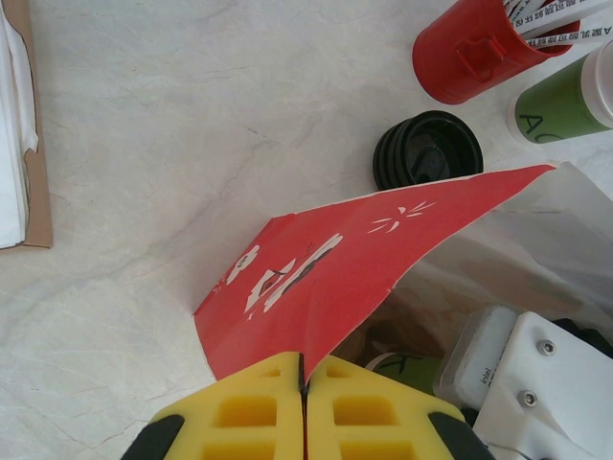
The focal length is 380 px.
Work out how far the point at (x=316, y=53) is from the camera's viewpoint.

about 366 millimetres

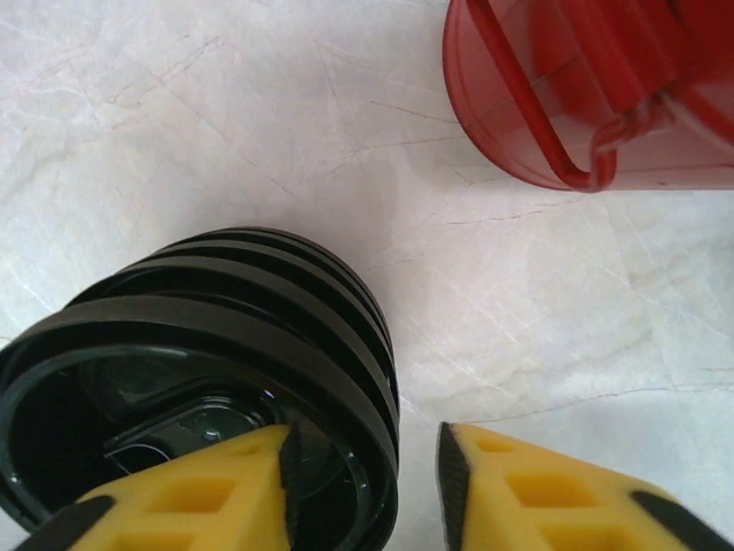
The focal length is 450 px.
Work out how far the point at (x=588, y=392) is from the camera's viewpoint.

about 169 millimetres

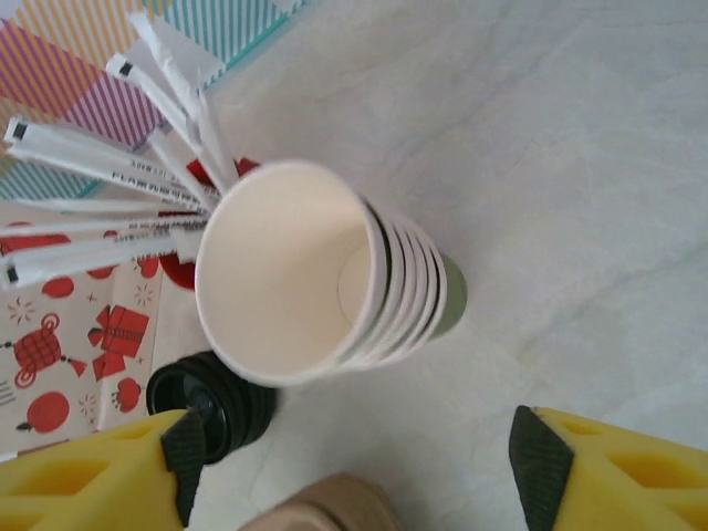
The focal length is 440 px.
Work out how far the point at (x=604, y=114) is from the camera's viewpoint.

about 292 millimetres

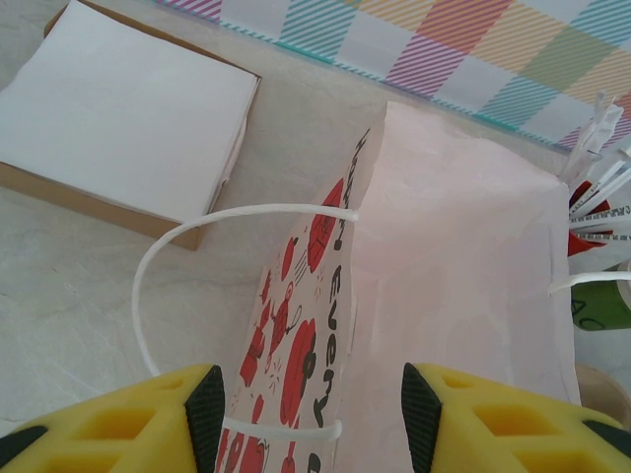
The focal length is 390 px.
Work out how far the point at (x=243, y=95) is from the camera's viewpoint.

about 423 millimetres

